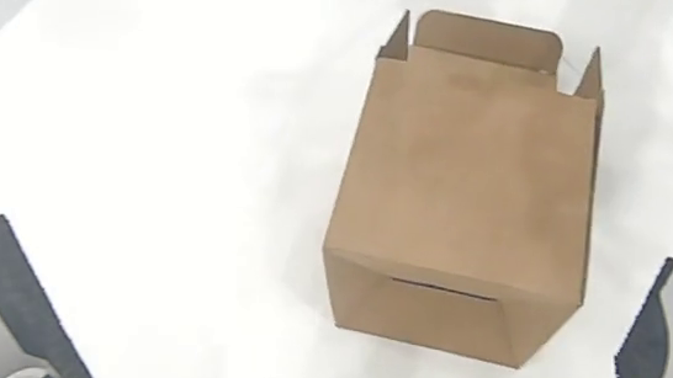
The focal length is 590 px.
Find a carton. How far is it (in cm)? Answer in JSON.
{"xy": [471, 190], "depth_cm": 19.3}
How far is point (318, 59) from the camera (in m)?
0.32
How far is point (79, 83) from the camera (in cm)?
31.3
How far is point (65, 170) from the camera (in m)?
0.29
